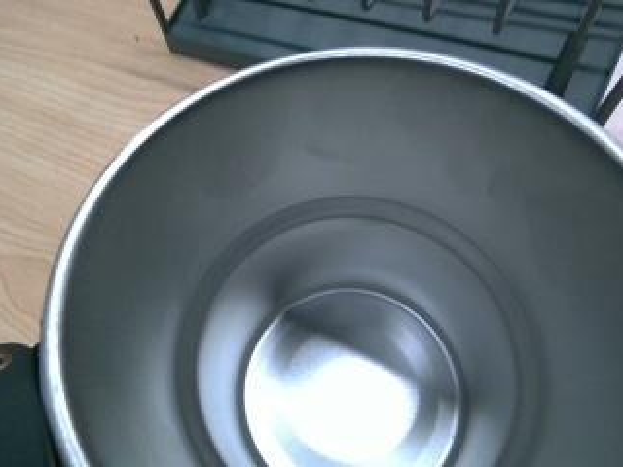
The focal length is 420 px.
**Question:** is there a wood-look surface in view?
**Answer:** Yes, there's a light wood-grain surface at the left.

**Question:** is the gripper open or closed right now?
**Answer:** Can't tell, the gripper's jaws aren't clearly visible in this view.

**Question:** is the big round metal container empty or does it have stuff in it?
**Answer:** It looks empty.

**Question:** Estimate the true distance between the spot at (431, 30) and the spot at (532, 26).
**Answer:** Best guess: 43 millimeters.

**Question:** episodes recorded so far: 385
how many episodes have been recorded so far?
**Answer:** 385 episodes

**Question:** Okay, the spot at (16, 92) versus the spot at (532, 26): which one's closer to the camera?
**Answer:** The spot at (532, 26), I think.

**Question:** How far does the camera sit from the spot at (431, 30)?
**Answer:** It's about 202 millimeters away.

